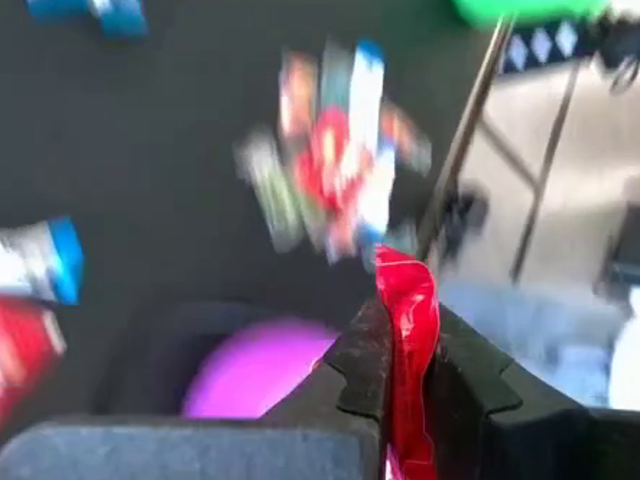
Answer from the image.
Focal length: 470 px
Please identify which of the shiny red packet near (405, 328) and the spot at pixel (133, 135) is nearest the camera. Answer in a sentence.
The nearer one is the shiny red packet near (405, 328).
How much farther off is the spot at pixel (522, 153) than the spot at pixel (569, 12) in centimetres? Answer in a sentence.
I'd say 178.5 cm.
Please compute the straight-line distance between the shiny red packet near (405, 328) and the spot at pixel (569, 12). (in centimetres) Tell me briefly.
roughly 49.0 cm
